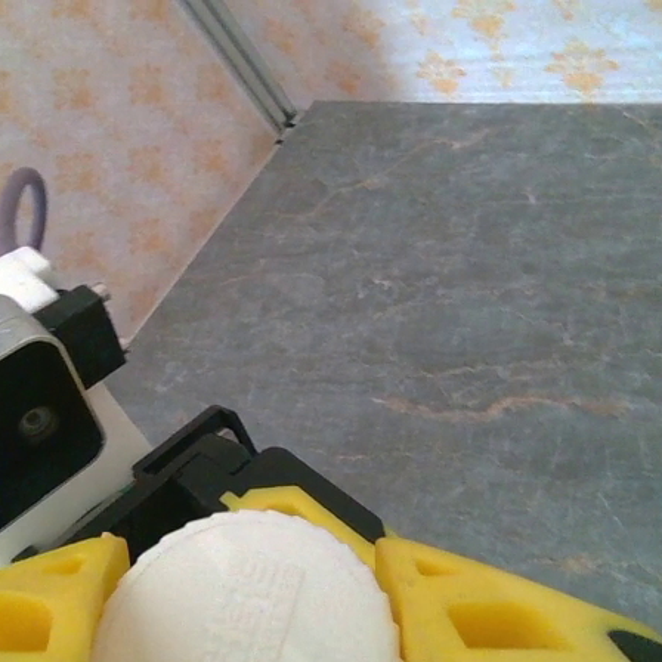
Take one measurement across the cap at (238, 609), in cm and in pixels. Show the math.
Actual size ~ 3.7 cm
Edge pixels: (105, 609), (390, 609)
Apparent size = 390 - 105 = 285 px
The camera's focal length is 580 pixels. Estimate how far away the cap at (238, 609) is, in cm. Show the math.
Depth = focal length * actual size / apparent size = 580 * 3.7 / 285 = 7.5 cm
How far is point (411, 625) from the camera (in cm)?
6.8
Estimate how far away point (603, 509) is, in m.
0.335
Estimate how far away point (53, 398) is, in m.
0.121
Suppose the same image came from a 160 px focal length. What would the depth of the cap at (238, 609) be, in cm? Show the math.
Depth = focal length * actual size / apparent size = 160 * 3.7 / 285 = 2.1 cm
